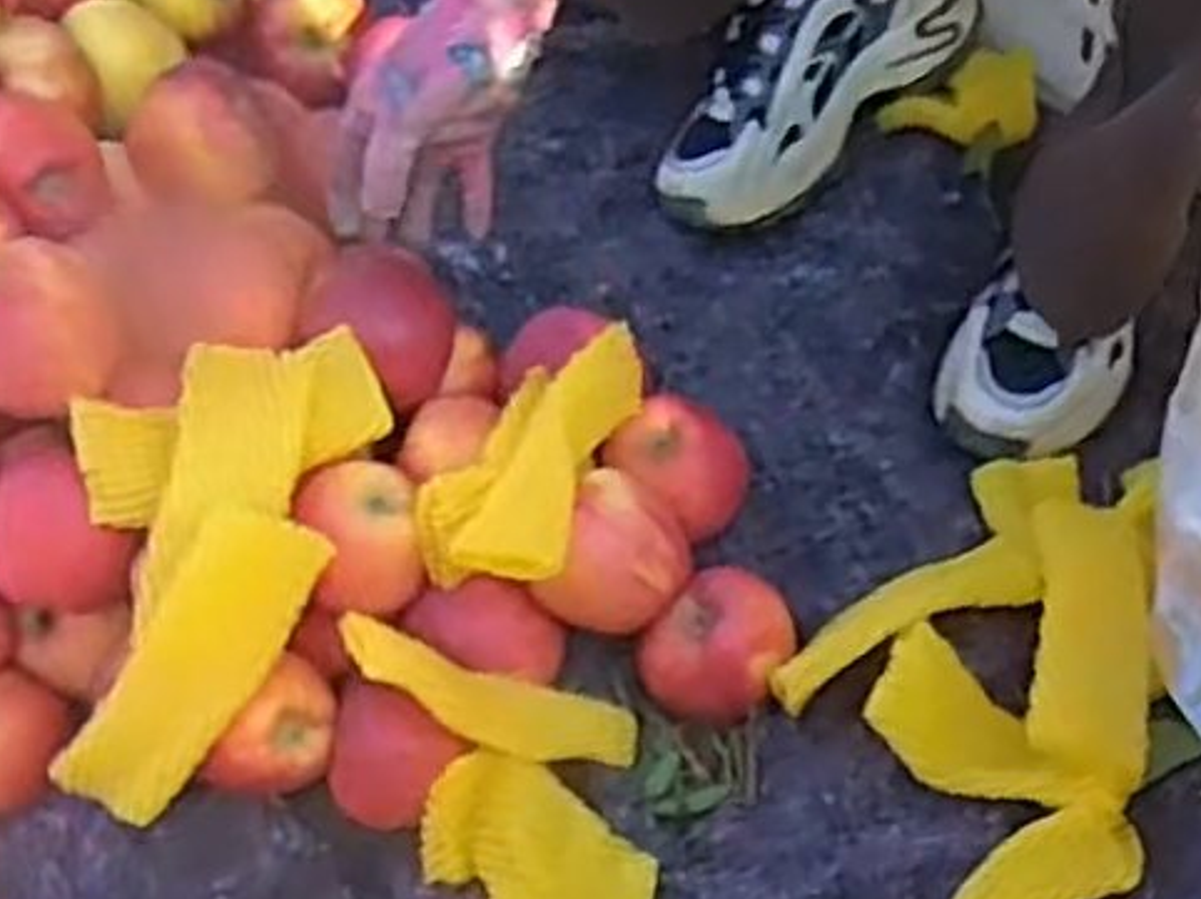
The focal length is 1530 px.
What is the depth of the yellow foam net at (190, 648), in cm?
77.5
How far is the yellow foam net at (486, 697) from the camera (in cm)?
81.2
